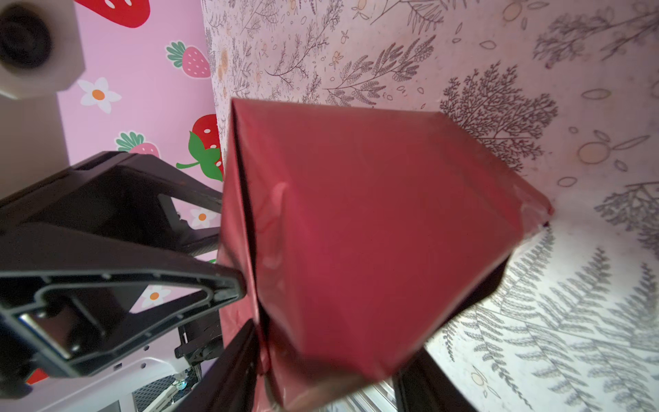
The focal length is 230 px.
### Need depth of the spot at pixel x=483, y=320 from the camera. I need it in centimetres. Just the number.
14.6

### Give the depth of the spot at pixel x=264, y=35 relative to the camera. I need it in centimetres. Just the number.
30.7

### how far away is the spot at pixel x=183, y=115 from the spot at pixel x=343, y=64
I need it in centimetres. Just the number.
51.4

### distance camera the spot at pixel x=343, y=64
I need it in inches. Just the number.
8.1

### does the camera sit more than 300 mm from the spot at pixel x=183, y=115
Yes

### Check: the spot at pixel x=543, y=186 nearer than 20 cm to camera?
Yes

